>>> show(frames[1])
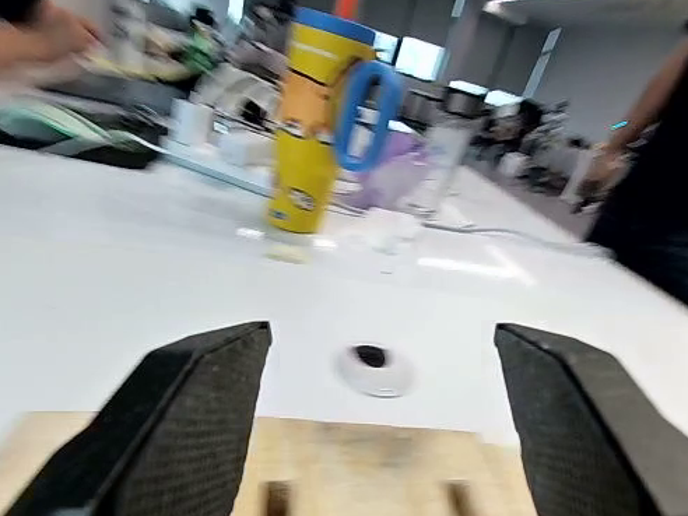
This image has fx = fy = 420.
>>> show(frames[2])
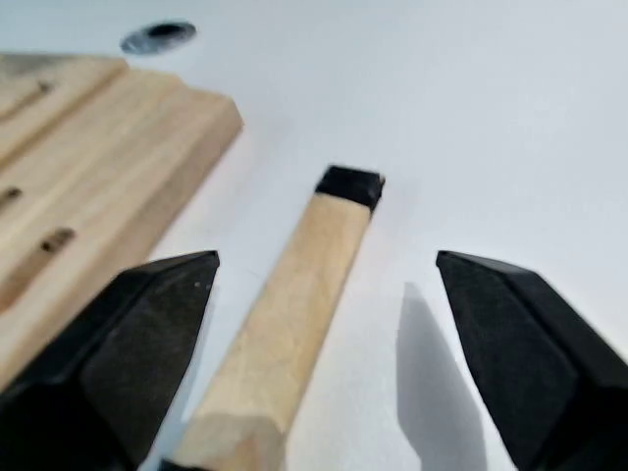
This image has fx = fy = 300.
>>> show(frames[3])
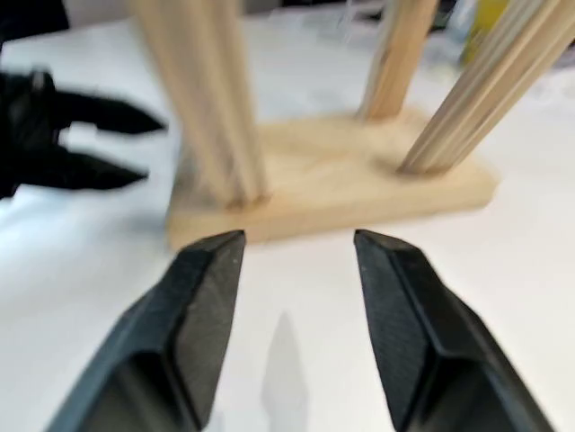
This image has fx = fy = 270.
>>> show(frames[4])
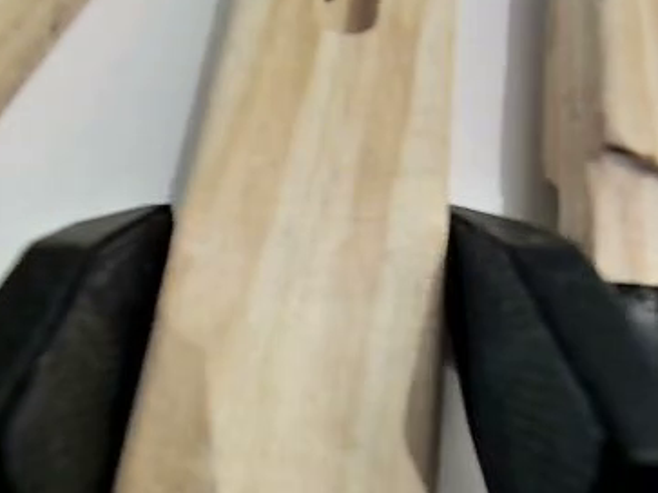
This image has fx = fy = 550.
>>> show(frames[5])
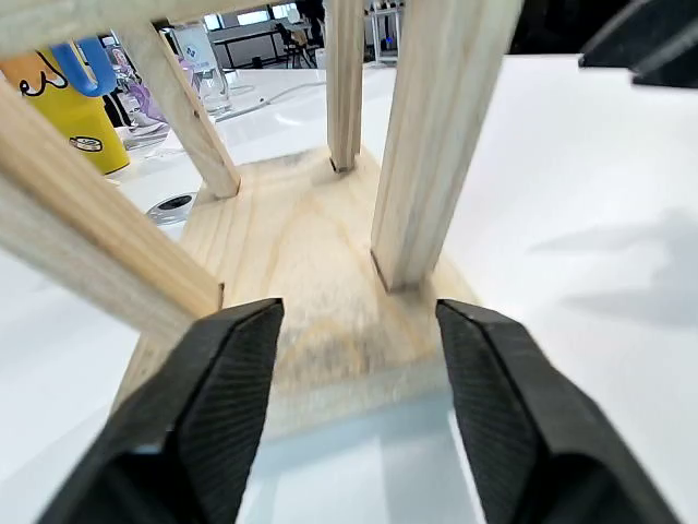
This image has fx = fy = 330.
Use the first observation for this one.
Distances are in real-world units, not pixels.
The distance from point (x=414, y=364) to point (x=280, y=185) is 25.8 cm.
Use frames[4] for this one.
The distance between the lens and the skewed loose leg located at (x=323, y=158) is 8.8 cm.
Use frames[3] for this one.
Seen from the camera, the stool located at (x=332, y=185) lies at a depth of 21.4 cm.
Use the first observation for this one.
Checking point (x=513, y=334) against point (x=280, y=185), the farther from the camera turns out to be point (x=280, y=185).
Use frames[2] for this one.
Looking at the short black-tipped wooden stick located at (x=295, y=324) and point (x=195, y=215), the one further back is point (x=195, y=215).
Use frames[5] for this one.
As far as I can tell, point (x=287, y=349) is 11.7 cm from the camera.
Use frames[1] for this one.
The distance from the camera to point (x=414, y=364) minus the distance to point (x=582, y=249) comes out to -50.7 cm.
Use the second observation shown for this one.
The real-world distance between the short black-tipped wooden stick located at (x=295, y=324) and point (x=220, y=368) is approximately 2.4 cm.
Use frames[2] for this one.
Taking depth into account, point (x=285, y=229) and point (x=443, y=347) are 7.1 cm apart.
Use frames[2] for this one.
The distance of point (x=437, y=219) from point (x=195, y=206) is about 10.2 cm.
